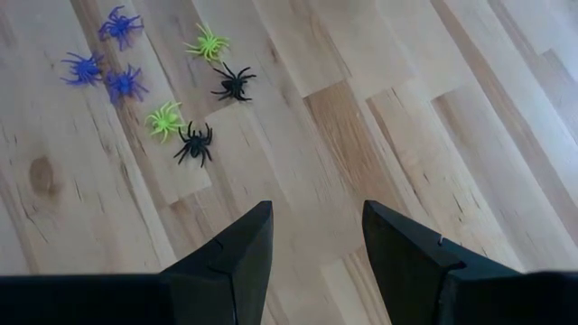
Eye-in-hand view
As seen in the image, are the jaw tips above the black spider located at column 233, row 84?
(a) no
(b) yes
a

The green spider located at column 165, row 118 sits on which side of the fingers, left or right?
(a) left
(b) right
a

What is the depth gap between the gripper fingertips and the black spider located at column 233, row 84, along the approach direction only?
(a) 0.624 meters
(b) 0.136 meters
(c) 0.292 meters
b

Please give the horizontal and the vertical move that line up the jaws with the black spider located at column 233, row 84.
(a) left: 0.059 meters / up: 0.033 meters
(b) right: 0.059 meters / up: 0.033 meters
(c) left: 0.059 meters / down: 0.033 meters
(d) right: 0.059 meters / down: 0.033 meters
a

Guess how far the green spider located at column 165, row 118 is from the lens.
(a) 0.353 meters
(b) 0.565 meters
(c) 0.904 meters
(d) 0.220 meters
d

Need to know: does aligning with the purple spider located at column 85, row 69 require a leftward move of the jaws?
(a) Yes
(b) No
a

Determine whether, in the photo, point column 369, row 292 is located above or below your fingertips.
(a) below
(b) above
a

